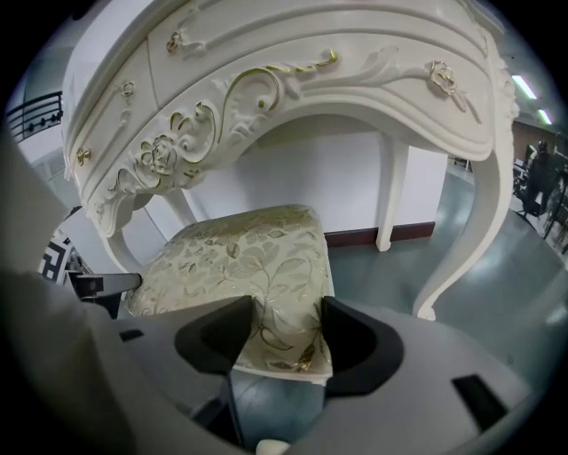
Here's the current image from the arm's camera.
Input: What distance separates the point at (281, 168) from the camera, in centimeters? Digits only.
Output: 51.6
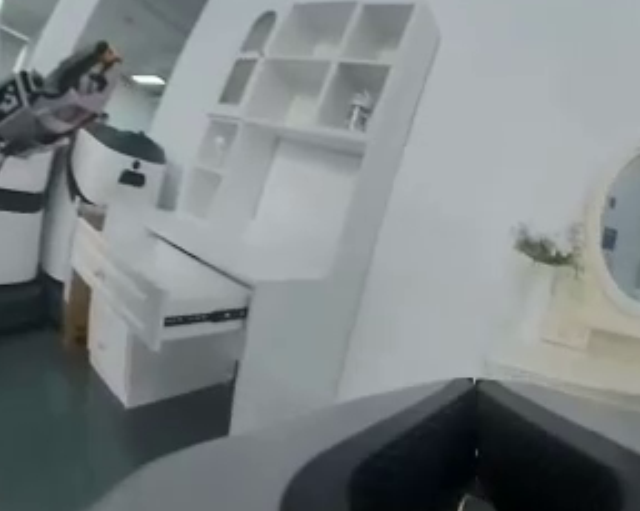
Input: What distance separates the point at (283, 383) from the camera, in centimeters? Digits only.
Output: 118.8
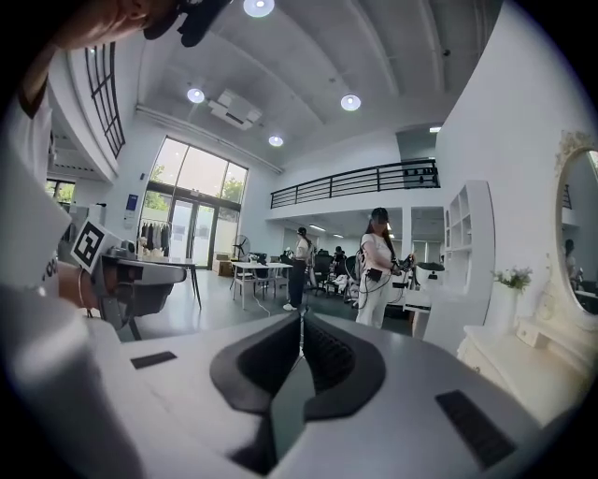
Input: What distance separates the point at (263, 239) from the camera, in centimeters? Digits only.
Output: 613.2
